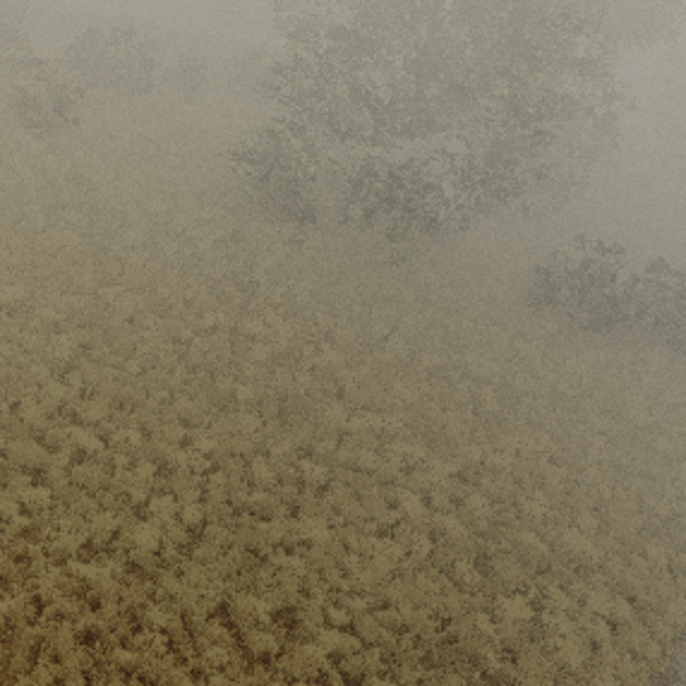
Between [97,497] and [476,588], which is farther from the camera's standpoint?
[476,588]

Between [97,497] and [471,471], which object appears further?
[471,471]

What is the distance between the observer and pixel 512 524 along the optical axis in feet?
67.6

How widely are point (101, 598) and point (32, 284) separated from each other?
9.96 metres

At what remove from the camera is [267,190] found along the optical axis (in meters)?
29.0

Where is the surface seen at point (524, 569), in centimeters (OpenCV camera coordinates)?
(394, 514, 1930)

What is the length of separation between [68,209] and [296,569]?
1467 centimetres

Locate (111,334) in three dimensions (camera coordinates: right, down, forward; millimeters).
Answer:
(-6199, -236, 19687)

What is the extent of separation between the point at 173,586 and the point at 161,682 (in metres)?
1.87

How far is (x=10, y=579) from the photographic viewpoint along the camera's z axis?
13.3 metres

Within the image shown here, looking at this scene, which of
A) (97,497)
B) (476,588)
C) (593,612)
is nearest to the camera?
(97,497)

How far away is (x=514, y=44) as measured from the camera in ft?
86.2

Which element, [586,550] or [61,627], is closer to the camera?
[61,627]

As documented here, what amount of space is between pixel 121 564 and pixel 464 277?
21.1m

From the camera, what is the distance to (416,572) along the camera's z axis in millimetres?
17998

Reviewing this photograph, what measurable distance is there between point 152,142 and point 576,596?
75.7 ft

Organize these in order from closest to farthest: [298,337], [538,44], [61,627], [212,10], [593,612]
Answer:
[61,627] < [593,612] < [298,337] < [538,44] < [212,10]

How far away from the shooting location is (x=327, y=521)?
1777 centimetres
